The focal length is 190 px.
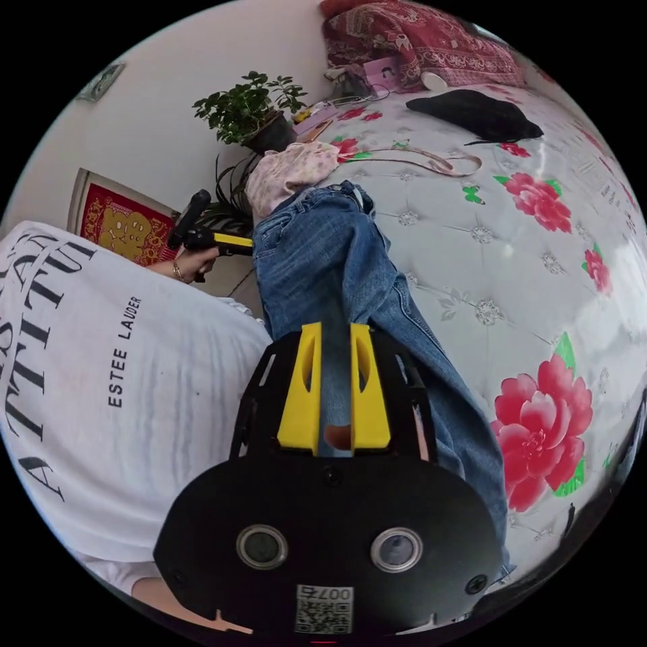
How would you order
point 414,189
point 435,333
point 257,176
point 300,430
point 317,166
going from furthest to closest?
point 257,176
point 317,166
point 414,189
point 435,333
point 300,430

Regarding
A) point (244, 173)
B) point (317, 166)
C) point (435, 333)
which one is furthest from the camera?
point (244, 173)

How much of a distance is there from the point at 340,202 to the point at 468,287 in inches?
10.05

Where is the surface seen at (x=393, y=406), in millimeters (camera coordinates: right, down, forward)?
(27, 30, 69)

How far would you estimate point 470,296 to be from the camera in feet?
0.667

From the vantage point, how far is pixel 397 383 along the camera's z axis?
78 millimetres

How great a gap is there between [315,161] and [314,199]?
16.4cm

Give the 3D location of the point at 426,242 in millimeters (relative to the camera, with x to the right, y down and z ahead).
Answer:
(157, -135, 249)

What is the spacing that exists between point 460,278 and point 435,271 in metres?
0.038

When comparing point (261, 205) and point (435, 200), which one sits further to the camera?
point (261, 205)

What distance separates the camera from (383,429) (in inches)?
2.40

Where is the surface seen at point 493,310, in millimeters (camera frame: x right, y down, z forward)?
(216, -26, 184)

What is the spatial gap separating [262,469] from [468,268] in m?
0.301

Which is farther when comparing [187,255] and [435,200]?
[187,255]

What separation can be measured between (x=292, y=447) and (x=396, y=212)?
36.7cm

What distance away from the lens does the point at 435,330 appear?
8.72 inches

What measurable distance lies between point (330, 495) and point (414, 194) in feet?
1.350

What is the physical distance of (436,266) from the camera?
0.236 metres

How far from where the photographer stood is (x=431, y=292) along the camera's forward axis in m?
0.234

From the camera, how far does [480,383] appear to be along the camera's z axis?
0.582 feet

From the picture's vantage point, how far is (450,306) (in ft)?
0.711

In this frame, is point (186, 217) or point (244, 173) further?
point (244, 173)

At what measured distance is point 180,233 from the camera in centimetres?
28.3
